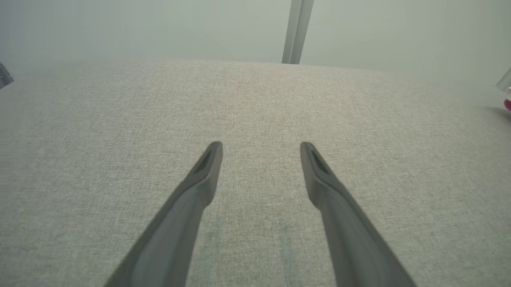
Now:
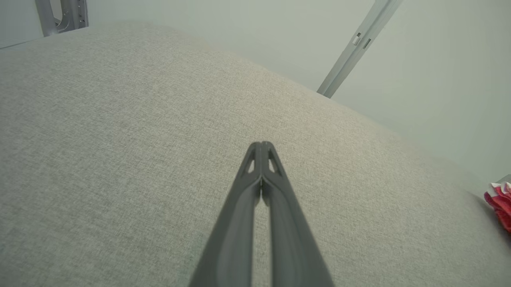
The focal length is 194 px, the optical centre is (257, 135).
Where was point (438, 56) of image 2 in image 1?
out of view
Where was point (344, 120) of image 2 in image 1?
[311, 84]
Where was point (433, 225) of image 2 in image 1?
[464, 176]
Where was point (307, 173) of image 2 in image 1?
[273, 185]
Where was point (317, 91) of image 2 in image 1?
[282, 59]
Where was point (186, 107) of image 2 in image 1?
[83, 163]
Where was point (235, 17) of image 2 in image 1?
[160, 17]
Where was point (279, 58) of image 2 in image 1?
[227, 42]
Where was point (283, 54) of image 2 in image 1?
[228, 35]
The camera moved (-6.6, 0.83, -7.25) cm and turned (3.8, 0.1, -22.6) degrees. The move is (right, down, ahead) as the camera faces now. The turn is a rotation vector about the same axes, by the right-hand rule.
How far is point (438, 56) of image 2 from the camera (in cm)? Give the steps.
Match in image 1: out of view, so can't triangulate
Depth ~ 63.6 cm
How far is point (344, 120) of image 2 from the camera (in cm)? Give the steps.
Match in image 1: (311, 84)
Lens distortion: small
Without the rotation = (311, 84) rotated by (-3.8, -0.1, 22.6) degrees = (323, 121)
Disparity in x = 323 - 344 = -21 px
Pixels from centre = 323 - 257 = 66 px
Depth = (focal length * move right - pixels from centre * move ahead) / disparity = (194 * (-6.6) - 66 * (-7.25)) / (-21) = (-1280.4 - (-478.5)) / (-21) = -801.9 / (-21) = 38.2 cm
